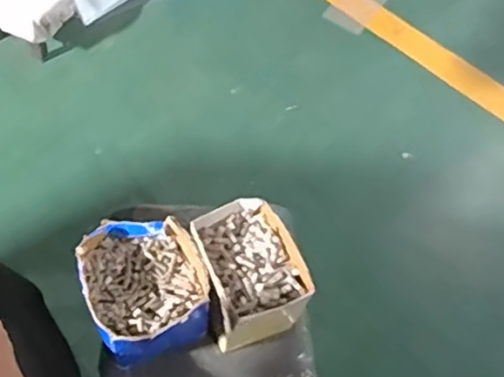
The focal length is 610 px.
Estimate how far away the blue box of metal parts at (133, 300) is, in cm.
77.4
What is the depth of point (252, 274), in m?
0.723
